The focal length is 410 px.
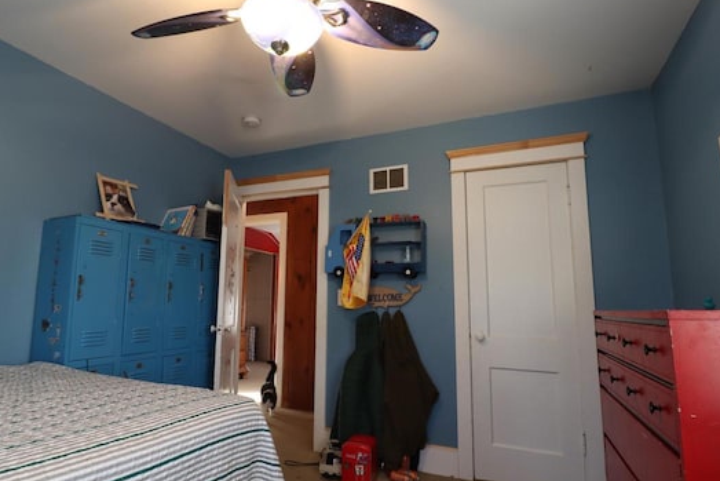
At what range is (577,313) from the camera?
2.68 metres

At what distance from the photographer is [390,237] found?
10.3 feet

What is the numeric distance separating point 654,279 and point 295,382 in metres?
3.35

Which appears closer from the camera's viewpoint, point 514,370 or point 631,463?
point 631,463

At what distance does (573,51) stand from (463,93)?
63 centimetres

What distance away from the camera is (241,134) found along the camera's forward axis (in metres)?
3.32

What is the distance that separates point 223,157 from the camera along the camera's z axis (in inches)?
148

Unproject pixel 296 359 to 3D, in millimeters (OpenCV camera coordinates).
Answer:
(-714, 1324, 4498)

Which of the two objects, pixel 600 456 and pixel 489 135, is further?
pixel 489 135

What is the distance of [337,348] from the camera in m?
3.15

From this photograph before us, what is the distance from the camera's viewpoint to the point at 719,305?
1947 mm

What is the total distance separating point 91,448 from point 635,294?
2873 mm

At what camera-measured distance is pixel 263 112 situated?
2946mm

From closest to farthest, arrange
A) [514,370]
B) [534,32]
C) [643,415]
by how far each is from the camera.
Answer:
1. [643,415]
2. [534,32]
3. [514,370]

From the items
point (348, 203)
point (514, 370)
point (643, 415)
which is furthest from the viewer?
point (348, 203)

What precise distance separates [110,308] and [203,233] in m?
0.95

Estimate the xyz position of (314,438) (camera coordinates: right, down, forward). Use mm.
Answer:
(-360, 1552, 3137)

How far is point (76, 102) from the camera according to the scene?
246cm

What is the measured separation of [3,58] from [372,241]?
2.45 m

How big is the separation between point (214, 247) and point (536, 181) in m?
2.39

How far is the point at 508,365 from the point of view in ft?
9.10

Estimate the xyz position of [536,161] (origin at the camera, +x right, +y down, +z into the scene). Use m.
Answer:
(1.18, -0.52, 2.90)
